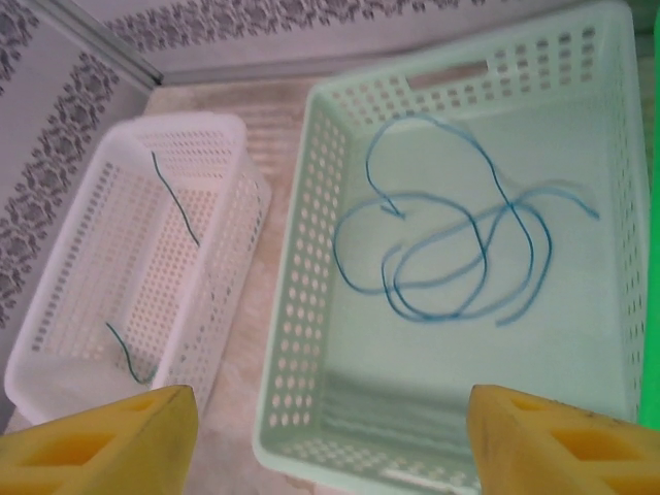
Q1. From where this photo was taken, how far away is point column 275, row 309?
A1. Roughly 332 millimetres.

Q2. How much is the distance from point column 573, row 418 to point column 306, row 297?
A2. About 298 millimetres.

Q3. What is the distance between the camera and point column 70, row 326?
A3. 502 millimetres.

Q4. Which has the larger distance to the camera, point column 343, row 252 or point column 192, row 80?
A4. The farther one is point column 192, row 80.

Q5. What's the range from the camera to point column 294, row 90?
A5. Maybe 528 millimetres.

